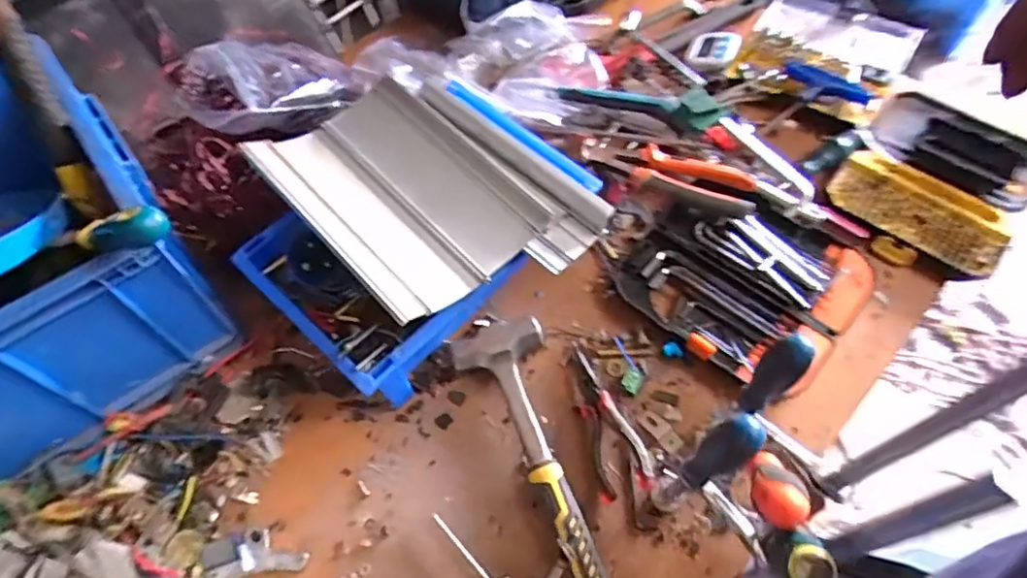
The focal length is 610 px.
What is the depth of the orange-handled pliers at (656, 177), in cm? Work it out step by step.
Opposite edges: (581, 150), (748, 214)
True span parallel to the image plane ≈ 20.4 cm
Span in the image = √((748 − 581)² + (214 − 150)²) = 179 px
Depth = focal length × true span / span in the image = 610 × 20.4 / 179 = 69.5 cm
